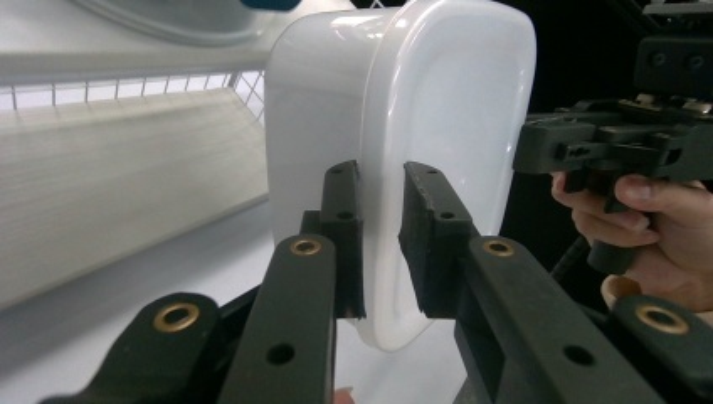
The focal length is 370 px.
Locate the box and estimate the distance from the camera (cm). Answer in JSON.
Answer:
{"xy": [438, 118], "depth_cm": 15.2}

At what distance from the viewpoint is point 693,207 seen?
205 mm

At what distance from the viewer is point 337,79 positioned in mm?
120

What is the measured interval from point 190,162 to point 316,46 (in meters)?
0.28

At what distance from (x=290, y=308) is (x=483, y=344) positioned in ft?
0.13

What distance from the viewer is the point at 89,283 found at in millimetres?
268

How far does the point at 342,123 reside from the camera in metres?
0.12

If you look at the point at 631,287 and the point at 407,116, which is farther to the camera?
the point at 631,287

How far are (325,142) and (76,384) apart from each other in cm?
24.3

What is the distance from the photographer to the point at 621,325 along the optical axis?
58 millimetres

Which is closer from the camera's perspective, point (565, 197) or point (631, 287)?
point (565, 197)

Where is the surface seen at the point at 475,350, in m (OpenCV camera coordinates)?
(0.024, 0.030, 0.073)

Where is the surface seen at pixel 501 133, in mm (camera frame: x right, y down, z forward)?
(74, -35, 185)

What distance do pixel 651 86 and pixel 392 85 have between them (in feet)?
0.65

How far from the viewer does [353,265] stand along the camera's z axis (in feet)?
0.26

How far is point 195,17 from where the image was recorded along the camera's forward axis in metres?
0.16

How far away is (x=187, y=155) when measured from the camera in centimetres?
36.4

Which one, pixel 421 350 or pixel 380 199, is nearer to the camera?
pixel 380 199
